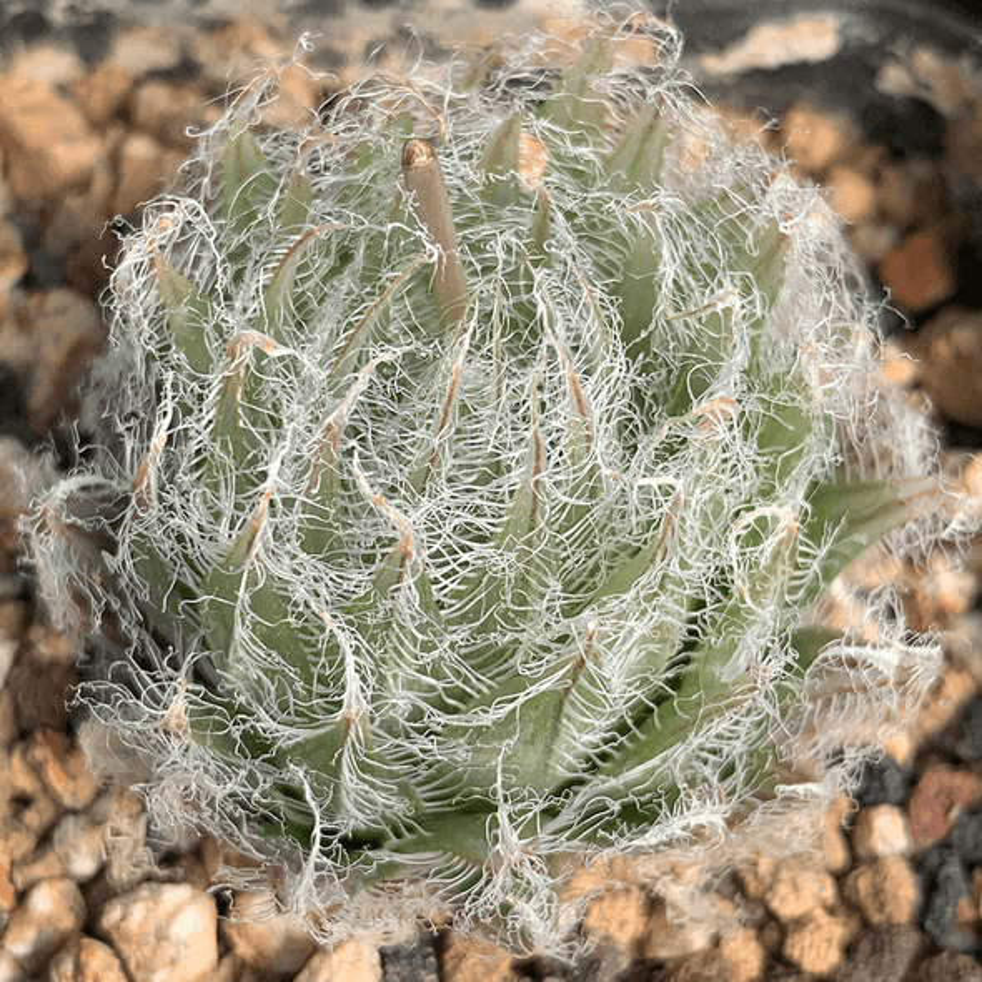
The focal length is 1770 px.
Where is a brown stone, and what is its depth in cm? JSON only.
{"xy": [60, 352], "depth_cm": 11.4}
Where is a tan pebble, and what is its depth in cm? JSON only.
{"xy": [921, 270], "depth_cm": 12.2}
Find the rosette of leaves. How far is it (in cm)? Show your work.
Position in the image: (473, 483)
Opposite edges: (287, 902), (666, 37)
Apparent size = sqrt((666 - 287)^2 + (902 - 37)^2) = 944 px
True size ≈ 4.8 cm
Distance = focal length * true size / apparent size = 1770 * 4.8 / 944 = 9.0 cm
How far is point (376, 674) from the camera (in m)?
0.09
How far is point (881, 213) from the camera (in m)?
0.12
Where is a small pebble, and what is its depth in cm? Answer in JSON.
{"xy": [884, 891], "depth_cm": 10.4}
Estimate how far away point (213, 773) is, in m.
0.09
